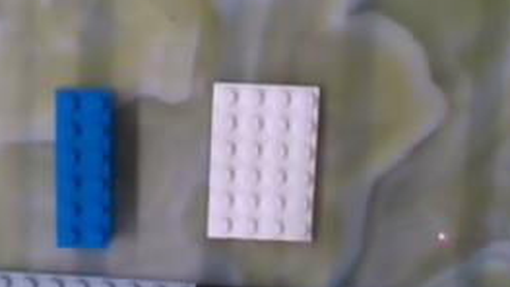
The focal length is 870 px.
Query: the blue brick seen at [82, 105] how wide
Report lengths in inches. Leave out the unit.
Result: 0.7
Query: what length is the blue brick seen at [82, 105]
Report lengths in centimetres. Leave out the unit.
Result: 4.7
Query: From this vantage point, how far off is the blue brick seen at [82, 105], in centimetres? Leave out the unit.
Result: 25.7
